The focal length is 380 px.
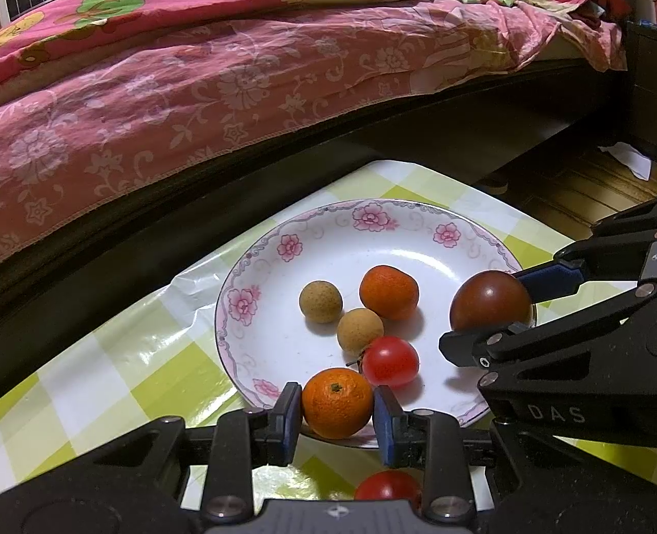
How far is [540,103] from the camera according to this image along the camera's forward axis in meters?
0.566

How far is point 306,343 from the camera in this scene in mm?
217

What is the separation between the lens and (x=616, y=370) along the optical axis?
0.229 ft

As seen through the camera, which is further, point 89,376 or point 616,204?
point 616,204

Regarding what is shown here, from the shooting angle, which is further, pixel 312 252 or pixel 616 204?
pixel 616 204

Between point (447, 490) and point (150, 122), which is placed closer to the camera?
point (447, 490)

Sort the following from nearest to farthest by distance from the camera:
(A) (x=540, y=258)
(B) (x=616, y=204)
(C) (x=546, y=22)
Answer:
1. (A) (x=540, y=258)
2. (C) (x=546, y=22)
3. (B) (x=616, y=204)

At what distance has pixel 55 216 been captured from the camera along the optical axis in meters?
0.212

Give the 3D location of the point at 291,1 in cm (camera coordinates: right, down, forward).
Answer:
(-3.4, -24.3, 28.3)

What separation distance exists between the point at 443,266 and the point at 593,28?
105.0cm

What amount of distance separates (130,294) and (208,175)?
108 millimetres

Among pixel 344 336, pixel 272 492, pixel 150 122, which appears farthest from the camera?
pixel 150 122

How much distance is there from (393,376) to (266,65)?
247mm

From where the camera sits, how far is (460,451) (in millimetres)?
76

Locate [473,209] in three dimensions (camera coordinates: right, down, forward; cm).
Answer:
(12.2, -5.0, 30.4)

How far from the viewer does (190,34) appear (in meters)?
0.252

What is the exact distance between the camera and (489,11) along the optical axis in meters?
0.458

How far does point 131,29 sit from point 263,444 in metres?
0.297

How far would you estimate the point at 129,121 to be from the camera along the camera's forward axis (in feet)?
0.734

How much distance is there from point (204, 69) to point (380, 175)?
0.183 m

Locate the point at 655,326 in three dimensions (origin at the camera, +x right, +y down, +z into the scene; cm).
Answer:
(8.5, 1.3, 7.1)

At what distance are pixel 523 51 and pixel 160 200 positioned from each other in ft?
1.752

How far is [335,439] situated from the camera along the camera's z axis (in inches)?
5.45
